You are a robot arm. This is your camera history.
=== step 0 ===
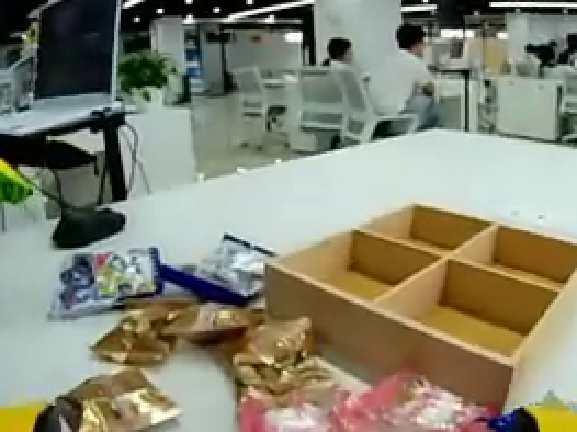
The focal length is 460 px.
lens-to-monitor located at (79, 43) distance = 79.6 cm
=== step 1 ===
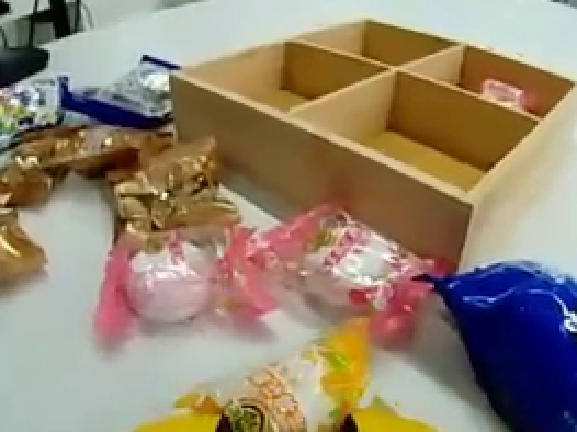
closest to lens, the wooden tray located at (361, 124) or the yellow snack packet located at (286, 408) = the yellow snack packet
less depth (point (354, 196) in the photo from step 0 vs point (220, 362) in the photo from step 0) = point (220, 362) in the photo from step 0
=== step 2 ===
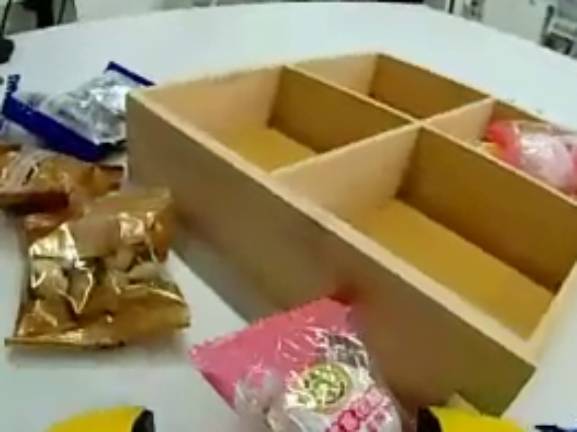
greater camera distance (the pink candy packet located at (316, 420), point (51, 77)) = point (51, 77)
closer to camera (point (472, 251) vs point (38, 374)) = point (38, 374)
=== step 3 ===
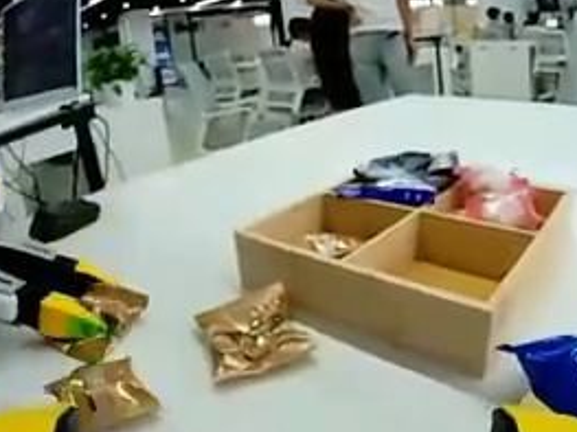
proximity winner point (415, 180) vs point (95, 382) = point (95, 382)
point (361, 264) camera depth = 30.4 cm
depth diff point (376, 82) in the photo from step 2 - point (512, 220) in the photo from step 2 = 14.3 cm
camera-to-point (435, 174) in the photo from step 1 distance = 25.2 cm
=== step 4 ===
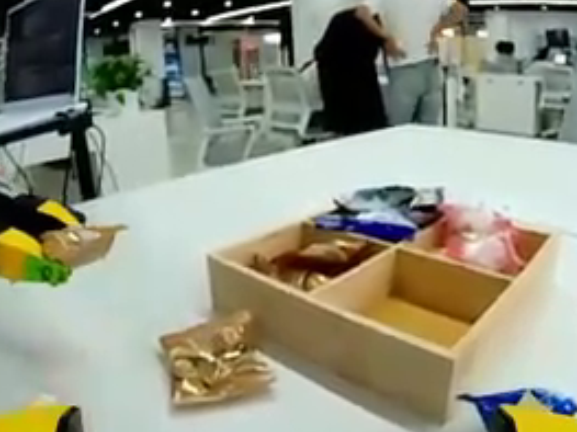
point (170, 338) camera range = 29.7 cm
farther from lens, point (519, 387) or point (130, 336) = point (130, 336)
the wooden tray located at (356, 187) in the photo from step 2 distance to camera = 20.1 cm
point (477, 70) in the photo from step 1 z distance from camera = 32.8 cm
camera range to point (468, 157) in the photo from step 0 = 91.9 cm
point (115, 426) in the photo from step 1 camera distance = 14.0 cm
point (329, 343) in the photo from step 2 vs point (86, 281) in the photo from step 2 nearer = point (329, 343) in the photo from step 2
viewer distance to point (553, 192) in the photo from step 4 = 59.8 cm
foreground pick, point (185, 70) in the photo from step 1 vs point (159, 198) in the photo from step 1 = point (159, 198) in the photo from step 1
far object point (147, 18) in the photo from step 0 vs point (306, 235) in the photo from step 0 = point (147, 18) in the photo from step 0
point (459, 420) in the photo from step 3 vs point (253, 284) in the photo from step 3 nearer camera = point (459, 420) in the photo from step 3
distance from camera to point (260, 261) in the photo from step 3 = 34.1 cm
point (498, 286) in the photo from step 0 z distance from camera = 31.7 cm
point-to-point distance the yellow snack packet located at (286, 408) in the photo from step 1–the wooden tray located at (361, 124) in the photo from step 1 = 19.8 cm
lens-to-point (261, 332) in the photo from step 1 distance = 17.5 cm
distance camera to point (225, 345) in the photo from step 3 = 27.6 cm
